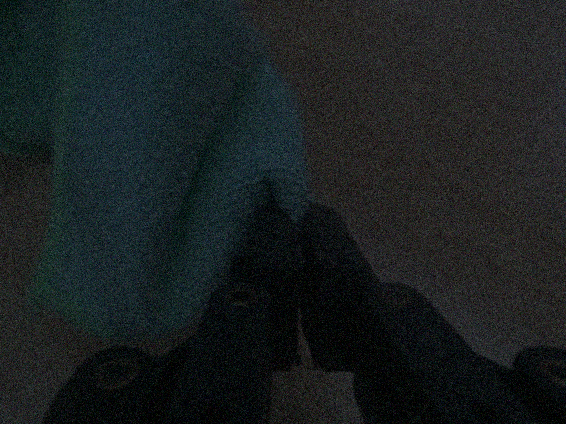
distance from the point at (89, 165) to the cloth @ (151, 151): 16 mm
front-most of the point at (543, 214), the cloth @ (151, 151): the cloth @ (151, 151)
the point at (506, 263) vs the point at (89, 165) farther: the point at (506, 263)
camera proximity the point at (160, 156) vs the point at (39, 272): the point at (160, 156)
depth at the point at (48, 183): 193 mm
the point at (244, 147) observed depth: 101 mm
